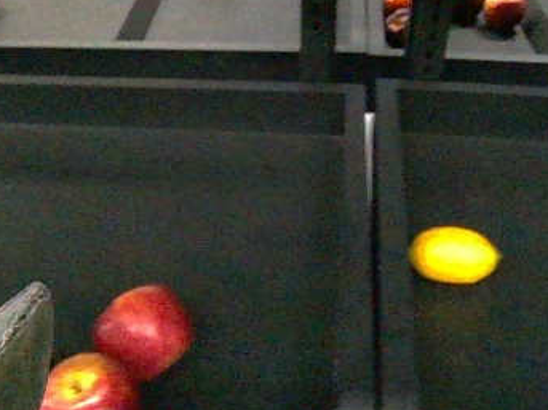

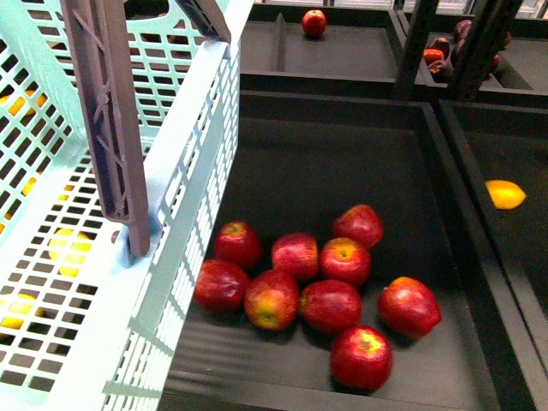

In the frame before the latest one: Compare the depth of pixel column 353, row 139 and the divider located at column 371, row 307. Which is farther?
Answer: It's pixel column 353, row 139.
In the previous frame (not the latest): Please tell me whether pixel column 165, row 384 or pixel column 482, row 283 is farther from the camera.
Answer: Pixel column 482, row 283 is deeper.
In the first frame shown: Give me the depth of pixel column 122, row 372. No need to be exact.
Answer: Estimated at 20in.
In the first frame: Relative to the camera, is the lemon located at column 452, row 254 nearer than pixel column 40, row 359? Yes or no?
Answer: No
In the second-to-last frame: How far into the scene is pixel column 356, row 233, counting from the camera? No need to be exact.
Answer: Looks like 25in.
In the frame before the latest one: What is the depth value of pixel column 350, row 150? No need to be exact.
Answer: Estimated at 30in.
